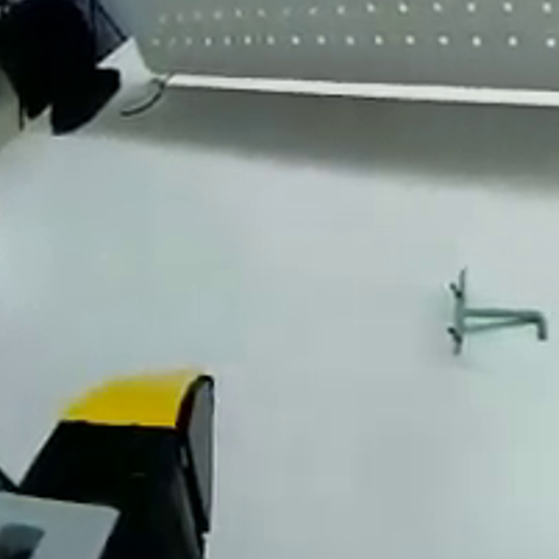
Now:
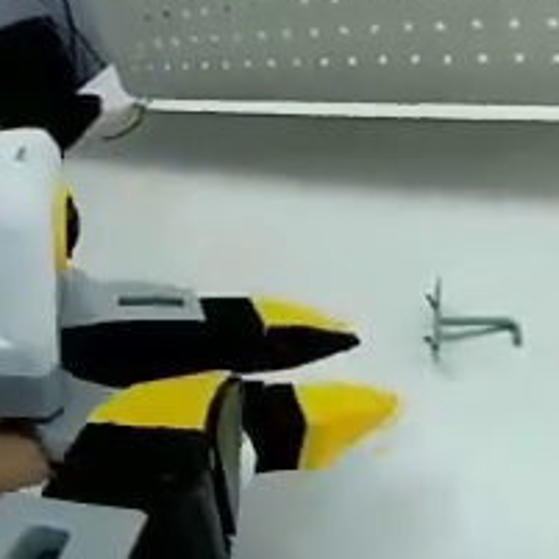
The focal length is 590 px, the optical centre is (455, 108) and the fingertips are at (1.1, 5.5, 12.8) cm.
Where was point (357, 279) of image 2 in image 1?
[380, 266]
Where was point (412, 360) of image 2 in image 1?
[433, 351]
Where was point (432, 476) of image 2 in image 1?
[448, 472]
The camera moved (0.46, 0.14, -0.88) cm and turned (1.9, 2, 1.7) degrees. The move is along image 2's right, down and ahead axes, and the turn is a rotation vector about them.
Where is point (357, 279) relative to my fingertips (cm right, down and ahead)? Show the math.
In image 1: (380, 266)
Lens distortion: too large to triangulate
Estimated depth: about 31.7 cm
Right of the camera: about -5.5 cm
Down from the camera: about 9.6 cm
Offset = (right, down, depth) - fingertips = (-5.5, 9.6, 31.7) - (1.1, 5.5, 12.8) = (-6.6, 4.1, 18.9) cm
Between the fingers? no
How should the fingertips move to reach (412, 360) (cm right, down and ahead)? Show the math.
In image 1: (433, 351)
Lens distortion: too large to triangulate
Estimated depth: about 26.6 cm
Right of the camera: about -2.0 cm
Down from the camera: about 12.2 cm
Offset = (right, down, depth) - fingertips = (-2.0, 12.2, 26.6) - (1.1, 5.5, 12.8) = (-3.1, 6.7, 13.8) cm
Between the fingers? no
